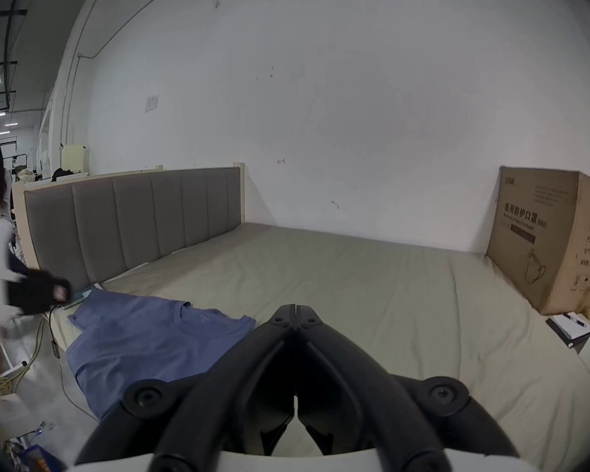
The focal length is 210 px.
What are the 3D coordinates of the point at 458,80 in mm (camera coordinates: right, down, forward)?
(874, -791, 699)

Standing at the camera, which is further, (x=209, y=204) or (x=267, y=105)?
(x=267, y=105)

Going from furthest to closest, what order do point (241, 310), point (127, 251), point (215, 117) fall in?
1. point (215, 117)
2. point (127, 251)
3. point (241, 310)

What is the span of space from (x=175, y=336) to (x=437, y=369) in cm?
56.7

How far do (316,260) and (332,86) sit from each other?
3.038 ft

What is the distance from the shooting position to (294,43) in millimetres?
942

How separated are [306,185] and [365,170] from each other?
33.9cm

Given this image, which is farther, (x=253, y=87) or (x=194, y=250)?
(x=253, y=87)

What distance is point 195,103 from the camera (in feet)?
4.28

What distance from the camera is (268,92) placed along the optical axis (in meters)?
1.10

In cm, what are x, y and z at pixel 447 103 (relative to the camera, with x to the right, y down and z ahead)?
(79.3, -66.1, 77.5)

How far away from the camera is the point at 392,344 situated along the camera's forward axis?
16.44 inches

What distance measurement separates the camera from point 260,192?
4.287 ft

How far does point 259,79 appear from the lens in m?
1.09

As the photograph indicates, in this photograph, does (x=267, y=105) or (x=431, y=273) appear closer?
(x=431, y=273)

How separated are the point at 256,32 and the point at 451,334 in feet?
6.05

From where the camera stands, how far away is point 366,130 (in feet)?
3.23

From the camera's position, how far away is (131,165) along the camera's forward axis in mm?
1790

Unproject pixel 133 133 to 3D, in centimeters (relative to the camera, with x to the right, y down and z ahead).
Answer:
(-172.2, -104.8, 166.6)

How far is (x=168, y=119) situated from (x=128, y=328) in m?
1.75

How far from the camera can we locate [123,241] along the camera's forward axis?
0.61m

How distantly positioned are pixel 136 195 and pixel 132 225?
109 millimetres

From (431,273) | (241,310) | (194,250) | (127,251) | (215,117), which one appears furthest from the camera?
(215,117)
